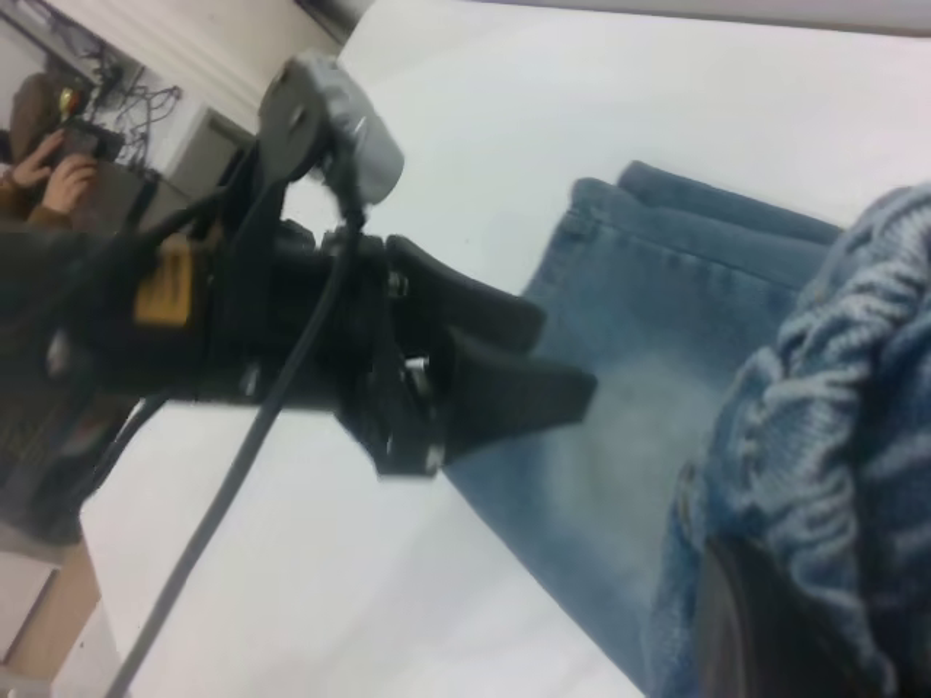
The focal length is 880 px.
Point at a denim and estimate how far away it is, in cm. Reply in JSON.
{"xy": [671, 275], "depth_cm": 42.9}
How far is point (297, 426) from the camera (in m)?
0.640
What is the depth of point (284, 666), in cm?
53.9
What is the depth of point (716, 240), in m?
0.417
